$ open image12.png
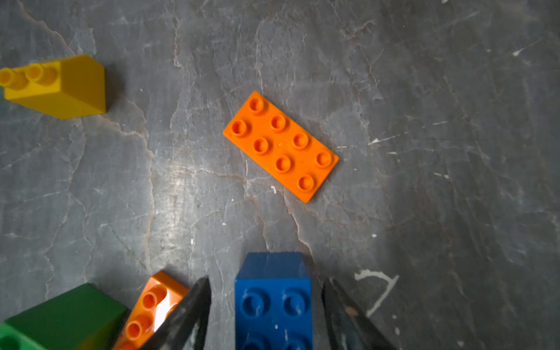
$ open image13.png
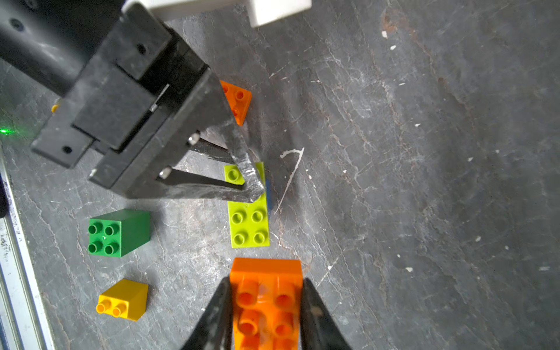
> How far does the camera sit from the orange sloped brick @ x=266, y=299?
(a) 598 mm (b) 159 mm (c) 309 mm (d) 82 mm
(d)
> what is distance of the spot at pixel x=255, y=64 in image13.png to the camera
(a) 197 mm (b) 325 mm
(a)
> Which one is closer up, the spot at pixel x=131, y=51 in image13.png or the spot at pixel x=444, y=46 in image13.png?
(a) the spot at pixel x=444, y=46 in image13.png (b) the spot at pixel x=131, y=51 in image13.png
(b)
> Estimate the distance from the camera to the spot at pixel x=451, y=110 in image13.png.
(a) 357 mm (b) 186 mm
(b)
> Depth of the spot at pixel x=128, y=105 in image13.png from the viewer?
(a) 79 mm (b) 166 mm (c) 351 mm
(a)
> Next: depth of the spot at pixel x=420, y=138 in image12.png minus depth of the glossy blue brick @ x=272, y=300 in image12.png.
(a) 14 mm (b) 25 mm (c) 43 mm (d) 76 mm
(c)
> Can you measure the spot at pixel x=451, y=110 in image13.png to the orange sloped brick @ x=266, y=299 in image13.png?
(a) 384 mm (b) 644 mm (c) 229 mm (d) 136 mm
(c)
